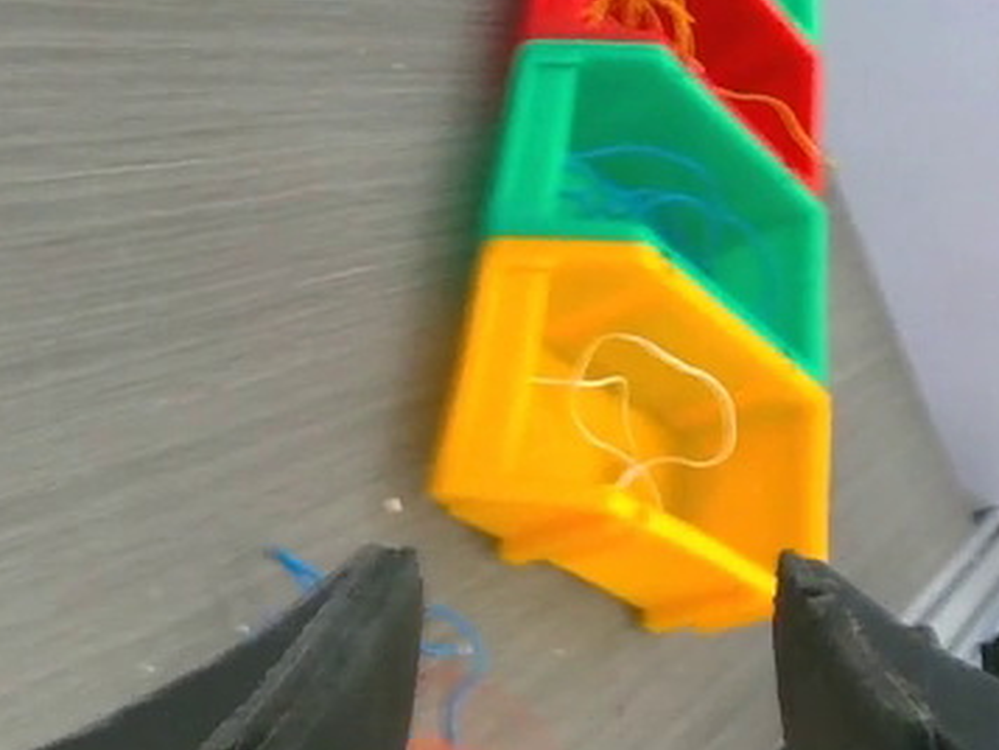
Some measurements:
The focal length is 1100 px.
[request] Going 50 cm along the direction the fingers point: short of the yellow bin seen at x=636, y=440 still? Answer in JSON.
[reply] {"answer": false}
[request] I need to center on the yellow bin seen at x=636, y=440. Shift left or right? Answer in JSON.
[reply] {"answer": "right"}
